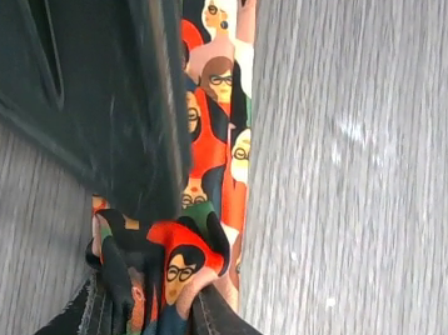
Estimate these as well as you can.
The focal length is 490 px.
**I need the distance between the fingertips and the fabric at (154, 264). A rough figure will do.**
approximately 24 millimeters

